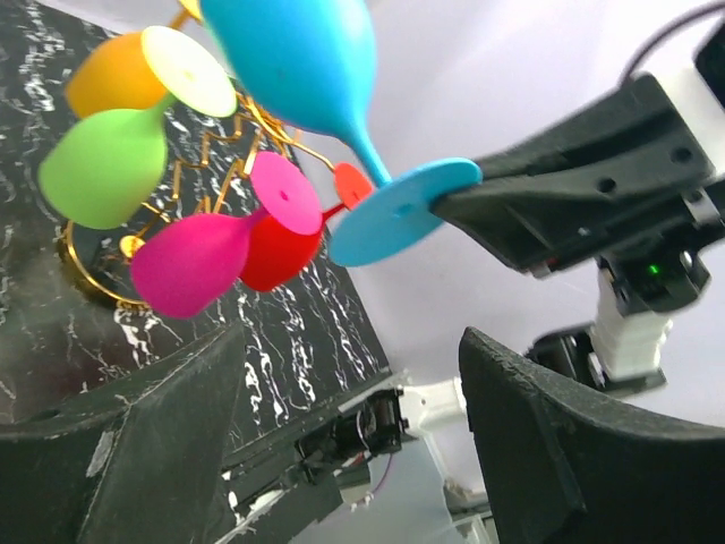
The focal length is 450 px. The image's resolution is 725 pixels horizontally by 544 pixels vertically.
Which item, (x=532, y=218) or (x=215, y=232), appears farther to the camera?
(x=215, y=232)

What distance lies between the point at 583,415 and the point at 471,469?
95.2 cm

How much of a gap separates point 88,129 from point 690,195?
403 millimetres

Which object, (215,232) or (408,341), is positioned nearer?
(215,232)

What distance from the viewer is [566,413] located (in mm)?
73

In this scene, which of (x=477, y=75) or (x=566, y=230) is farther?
(x=477, y=75)

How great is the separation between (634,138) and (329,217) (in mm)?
306

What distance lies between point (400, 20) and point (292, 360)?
29.24 inches

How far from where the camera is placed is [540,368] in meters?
0.100

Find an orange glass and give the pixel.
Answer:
[111, 75]

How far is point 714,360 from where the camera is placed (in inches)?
26.94

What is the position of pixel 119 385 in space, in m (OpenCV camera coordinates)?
(-0.048, 0.022, 0.089)

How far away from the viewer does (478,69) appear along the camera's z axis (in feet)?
2.801

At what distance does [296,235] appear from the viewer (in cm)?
48.9

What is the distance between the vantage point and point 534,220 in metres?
0.220

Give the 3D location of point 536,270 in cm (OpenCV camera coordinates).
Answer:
(10.2, -0.3, 24.9)

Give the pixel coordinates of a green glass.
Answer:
[102, 169]

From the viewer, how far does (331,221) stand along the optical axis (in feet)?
3.282

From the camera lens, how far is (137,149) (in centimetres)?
34.9
